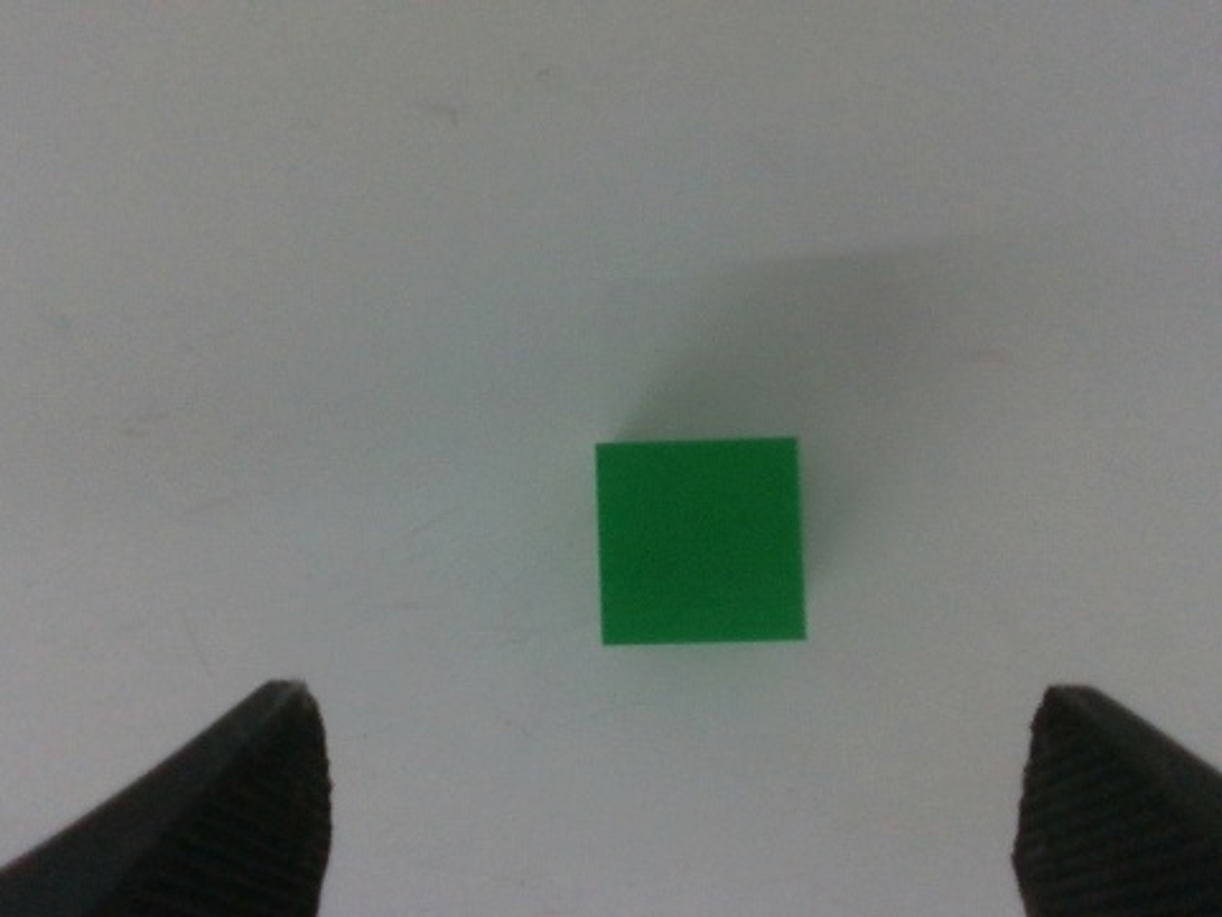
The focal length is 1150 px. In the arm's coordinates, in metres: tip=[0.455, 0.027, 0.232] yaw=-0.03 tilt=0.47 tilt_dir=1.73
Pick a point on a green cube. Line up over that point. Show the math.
Green cube: at (696, 541)
Spot straight below the gripper: (707, 650)
Error right in the image ≈ -0.002 m
Error up in the image ≈ 0.029 m
Image right, in the arm's axes = (cos(yaw), sin(yaw)) = (cos(-0.03), sin(-0.03)) = (1.000, -0.030)
Image up, in the arm's axes = (-sin(yaw), cos(yaw)) = (0.030, 1.000)
Move = error right × image right + error up × image up = -0.002 × (1.000, -0.030) + 0.029 × (0.030, 1.000) = (-0.001, 0.029) m
Target = tip + move = (0.455, 0.027) + (-0.001, 0.029) = (0.454, 0.056) m
Length of the move = √((-0.001)² + 0.029²) = 0.029 m
Already lined up (within 0.02 m)? 0.029 ≥ 0.02, so no
